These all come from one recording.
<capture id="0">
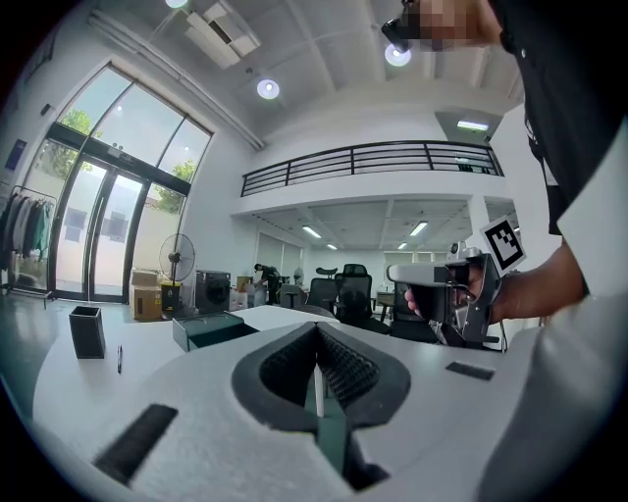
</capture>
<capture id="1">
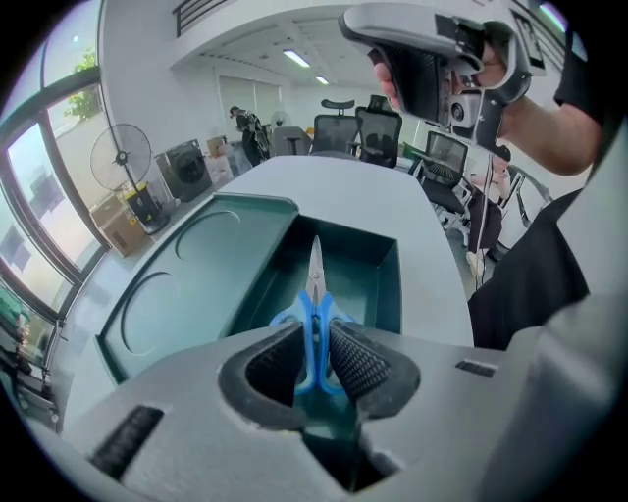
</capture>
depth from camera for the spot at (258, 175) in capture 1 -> 0.47m.
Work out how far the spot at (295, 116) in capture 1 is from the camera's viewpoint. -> 4.50m.
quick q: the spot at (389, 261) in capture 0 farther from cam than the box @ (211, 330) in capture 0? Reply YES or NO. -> YES.
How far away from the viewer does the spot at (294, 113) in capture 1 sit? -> 4.38m.
